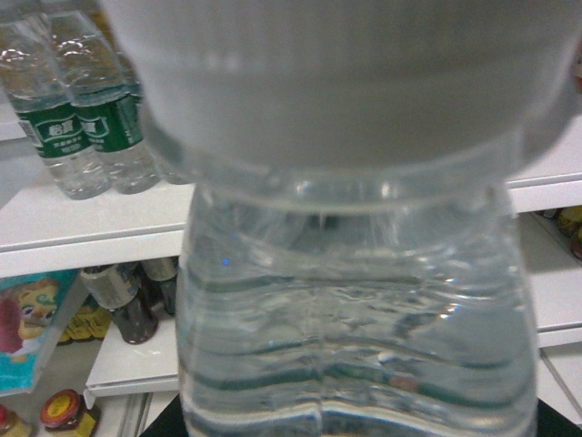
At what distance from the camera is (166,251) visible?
403mm

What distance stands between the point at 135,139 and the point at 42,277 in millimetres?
393

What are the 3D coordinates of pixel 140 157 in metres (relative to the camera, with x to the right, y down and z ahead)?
(-0.192, -0.084, 0.443)

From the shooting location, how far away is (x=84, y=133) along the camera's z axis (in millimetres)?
433

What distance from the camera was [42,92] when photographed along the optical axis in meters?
0.39

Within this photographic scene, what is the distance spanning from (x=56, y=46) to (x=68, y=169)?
137 mm

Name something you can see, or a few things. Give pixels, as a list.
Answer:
- water [355, 310]

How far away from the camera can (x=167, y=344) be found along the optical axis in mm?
637

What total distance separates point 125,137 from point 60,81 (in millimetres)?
82

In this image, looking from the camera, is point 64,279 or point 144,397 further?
point 144,397

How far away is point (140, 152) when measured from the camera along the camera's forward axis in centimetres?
44.0

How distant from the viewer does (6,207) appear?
473 mm

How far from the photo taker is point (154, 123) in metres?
0.37

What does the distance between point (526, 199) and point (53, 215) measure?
0.55 m

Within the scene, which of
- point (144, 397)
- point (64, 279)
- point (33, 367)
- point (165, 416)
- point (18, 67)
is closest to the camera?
point (165, 416)

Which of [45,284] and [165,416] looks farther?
[45,284]

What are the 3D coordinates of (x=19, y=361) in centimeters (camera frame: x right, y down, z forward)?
(-41.2, 20.0, 53.8)

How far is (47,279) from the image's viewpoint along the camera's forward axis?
25.44 inches
